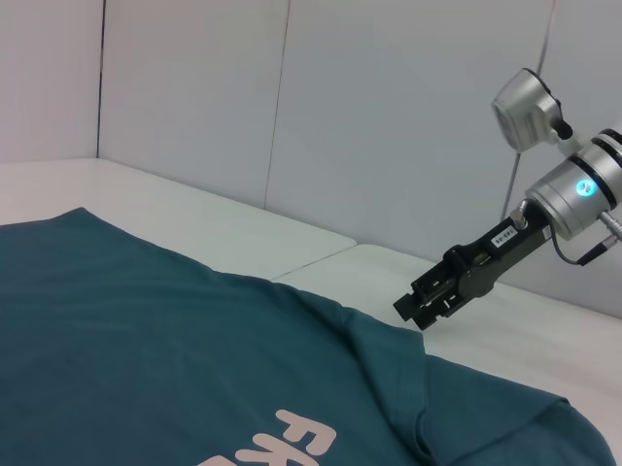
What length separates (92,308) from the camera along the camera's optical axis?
21.63 inches

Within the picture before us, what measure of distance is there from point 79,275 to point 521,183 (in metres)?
0.56

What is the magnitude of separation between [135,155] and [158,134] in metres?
0.07

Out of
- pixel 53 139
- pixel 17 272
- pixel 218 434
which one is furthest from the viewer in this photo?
pixel 53 139

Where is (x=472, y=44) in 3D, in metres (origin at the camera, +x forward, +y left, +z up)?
(0.802, -0.225, 0.260)

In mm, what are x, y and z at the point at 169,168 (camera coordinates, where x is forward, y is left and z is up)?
(1105, 252, 128)

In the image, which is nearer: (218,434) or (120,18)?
(218,434)

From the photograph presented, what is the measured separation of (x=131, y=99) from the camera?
3.660 ft

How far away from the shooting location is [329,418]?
0.43m

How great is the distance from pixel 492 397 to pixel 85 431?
0.32m

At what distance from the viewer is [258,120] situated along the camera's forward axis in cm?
99.3

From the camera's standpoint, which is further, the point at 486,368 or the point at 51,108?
the point at 51,108

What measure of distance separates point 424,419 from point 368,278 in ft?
1.06

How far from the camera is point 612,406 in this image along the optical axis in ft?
1.74

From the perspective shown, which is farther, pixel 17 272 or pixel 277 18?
pixel 277 18

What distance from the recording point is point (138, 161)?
3.728ft

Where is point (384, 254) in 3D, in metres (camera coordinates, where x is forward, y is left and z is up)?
(0.869, -0.117, -0.026)

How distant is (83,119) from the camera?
1128 millimetres

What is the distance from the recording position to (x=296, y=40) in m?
0.93

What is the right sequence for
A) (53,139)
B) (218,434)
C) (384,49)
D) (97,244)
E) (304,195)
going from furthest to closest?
1. (53,139)
2. (304,195)
3. (384,49)
4. (97,244)
5. (218,434)

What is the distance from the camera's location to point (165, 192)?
3.306ft

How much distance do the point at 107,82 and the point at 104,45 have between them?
6.7 centimetres

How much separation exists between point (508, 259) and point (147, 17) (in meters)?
0.81
